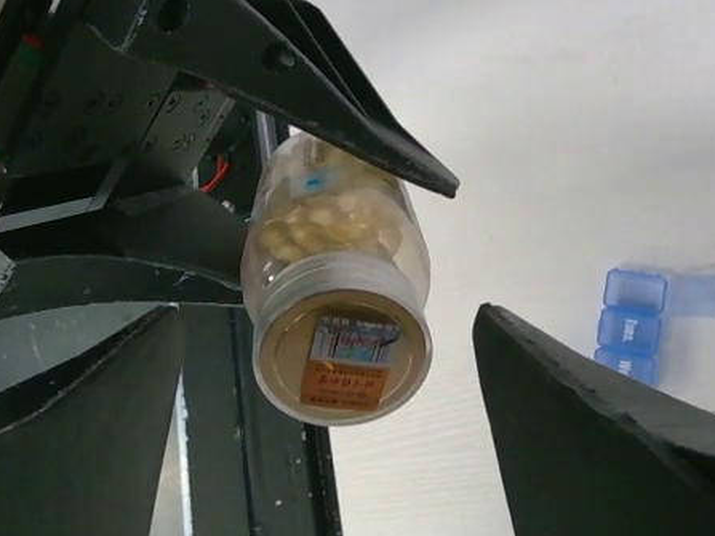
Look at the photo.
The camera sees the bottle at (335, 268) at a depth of 14.0 centimeters.
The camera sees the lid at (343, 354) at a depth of 14.4 centimeters.
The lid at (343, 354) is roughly 4.0 centimeters across.
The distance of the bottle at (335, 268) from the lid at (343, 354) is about 2.0 centimeters.
